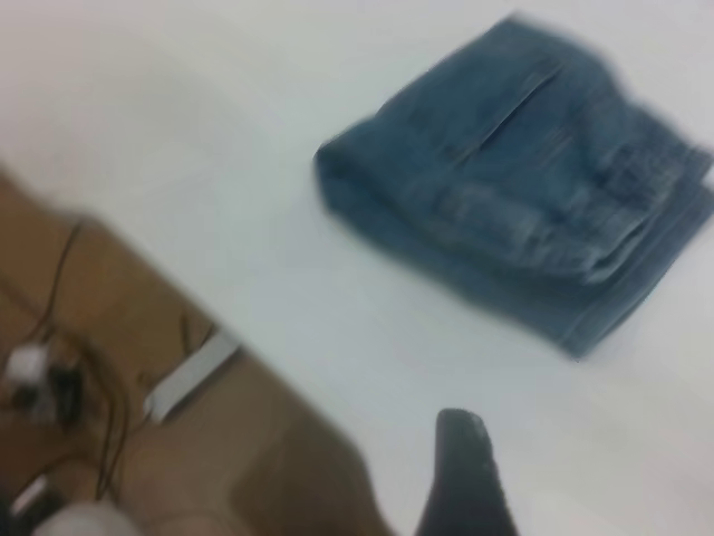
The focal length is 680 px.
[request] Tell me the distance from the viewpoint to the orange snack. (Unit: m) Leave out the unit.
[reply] No orange snack visible
[request] Locate the white strip with one point.
[reply] (191, 374)
